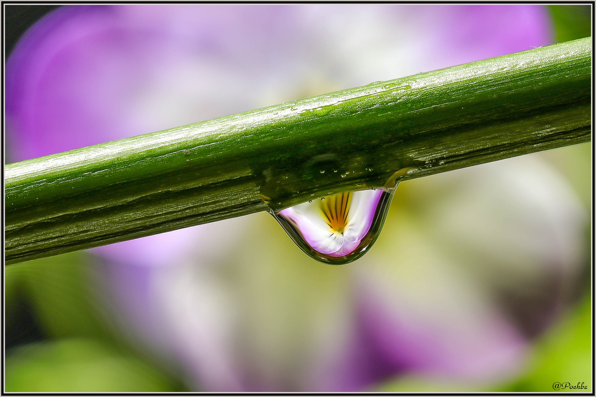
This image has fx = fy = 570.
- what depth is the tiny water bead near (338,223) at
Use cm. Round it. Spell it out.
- two centimetres
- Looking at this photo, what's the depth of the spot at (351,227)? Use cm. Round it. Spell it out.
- two centimetres
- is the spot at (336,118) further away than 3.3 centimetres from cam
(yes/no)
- no
